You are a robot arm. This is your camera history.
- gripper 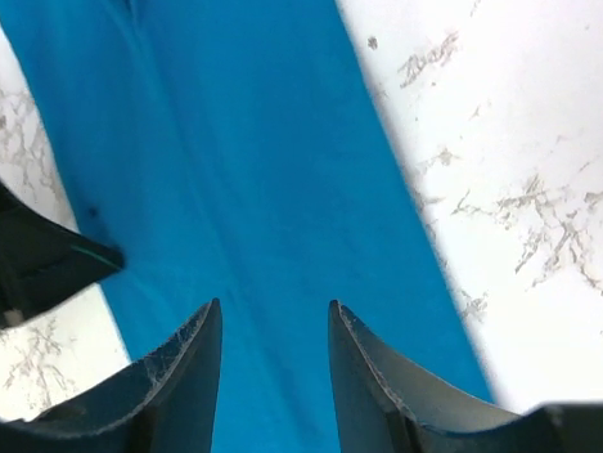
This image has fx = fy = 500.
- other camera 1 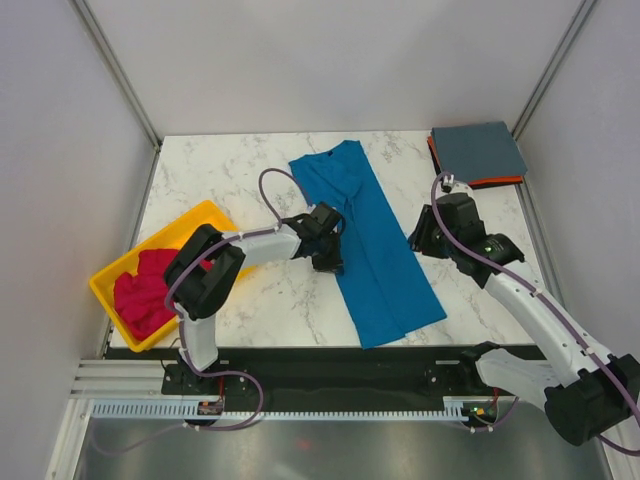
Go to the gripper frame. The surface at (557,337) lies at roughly twenty-eight centimetres from the camera.
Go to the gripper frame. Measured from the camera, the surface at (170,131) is thirty-three centimetres away.
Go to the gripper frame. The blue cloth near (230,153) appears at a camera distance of thirty-two centimetres.
